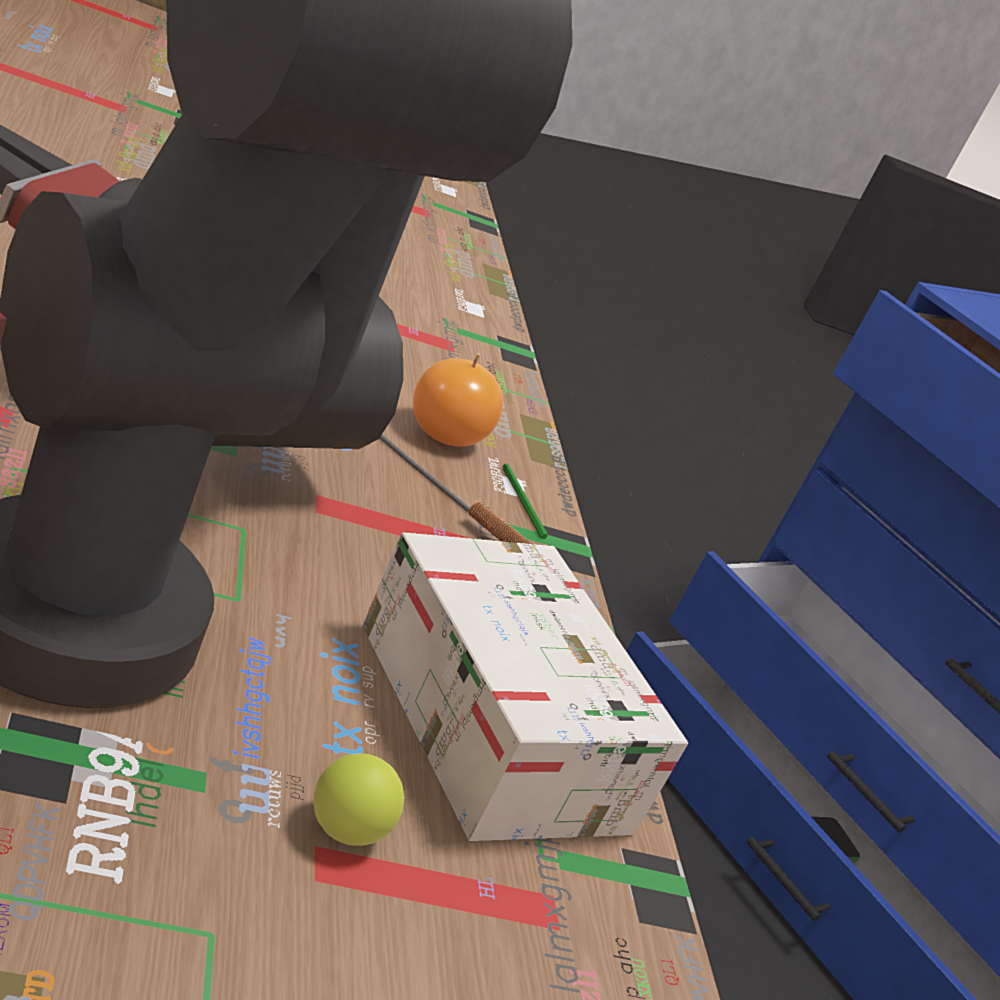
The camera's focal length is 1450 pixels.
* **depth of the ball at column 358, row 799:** 622 mm
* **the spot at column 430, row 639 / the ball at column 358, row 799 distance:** 120 mm
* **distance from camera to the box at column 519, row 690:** 679 mm
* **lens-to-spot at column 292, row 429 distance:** 815 mm
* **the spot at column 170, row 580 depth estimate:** 696 mm
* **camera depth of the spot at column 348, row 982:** 579 mm
